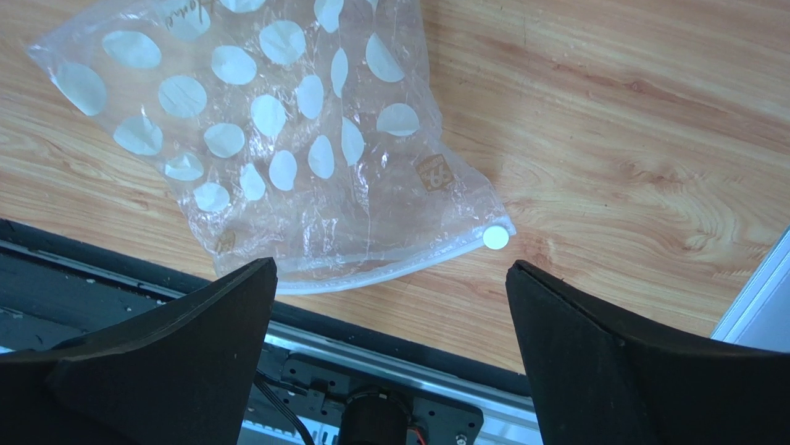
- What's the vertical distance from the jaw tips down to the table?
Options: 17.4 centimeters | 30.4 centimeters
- 17.4 centimeters
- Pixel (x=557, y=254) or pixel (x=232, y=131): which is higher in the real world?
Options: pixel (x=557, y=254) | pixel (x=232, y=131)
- pixel (x=232, y=131)
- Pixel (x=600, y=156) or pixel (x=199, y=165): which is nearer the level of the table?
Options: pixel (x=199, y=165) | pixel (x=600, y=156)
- pixel (x=600, y=156)
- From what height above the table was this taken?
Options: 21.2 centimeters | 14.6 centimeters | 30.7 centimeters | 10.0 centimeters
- 30.7 centimeters
